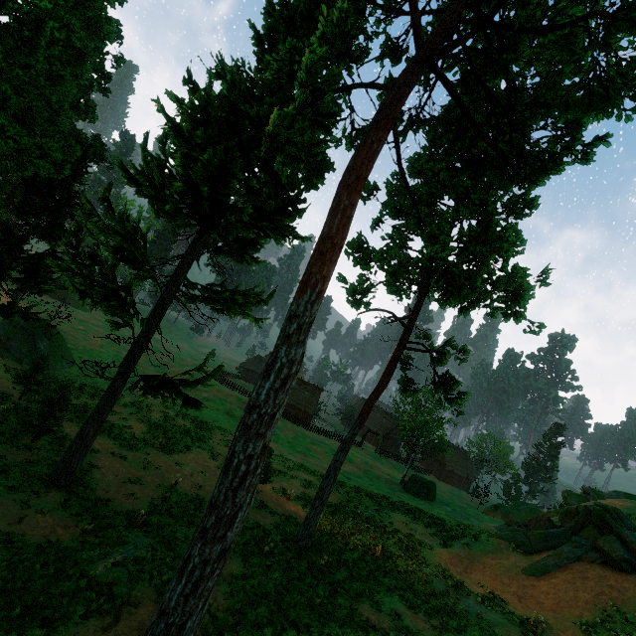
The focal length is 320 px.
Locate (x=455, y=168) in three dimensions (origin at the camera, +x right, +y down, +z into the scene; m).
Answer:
(7.95, -8.64, 18.38)

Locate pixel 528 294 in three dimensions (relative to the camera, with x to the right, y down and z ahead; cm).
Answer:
(1054, -117, 1595)

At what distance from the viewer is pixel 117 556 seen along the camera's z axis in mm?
11703

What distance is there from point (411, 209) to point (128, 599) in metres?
19.9

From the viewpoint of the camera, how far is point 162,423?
96.4ft

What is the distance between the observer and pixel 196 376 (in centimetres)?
4928

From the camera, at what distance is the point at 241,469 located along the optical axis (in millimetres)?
7641

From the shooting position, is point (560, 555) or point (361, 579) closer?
point (361, 579)

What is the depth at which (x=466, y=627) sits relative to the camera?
1496 centimetres

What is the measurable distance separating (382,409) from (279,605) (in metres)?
67.8

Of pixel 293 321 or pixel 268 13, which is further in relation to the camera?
pixel 268 13

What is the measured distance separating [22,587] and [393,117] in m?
18.2

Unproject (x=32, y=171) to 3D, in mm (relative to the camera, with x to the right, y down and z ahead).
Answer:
(-10894, -5589, 12125)

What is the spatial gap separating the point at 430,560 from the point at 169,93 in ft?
101

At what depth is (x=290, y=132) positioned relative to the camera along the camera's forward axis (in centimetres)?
1062

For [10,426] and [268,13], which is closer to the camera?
[268,13]

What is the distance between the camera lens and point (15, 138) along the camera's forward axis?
12.0 m

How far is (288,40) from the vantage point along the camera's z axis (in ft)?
38.4

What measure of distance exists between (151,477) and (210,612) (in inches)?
452

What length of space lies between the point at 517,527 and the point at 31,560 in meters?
33.2

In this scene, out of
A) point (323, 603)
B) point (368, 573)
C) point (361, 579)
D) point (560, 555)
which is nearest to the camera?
point (323, 603)

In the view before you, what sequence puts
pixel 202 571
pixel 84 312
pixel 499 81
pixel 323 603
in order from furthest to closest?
pixel 84 312, pixel 499 81, pixel 323 603, pixel 202 571

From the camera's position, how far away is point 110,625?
8.98 metres
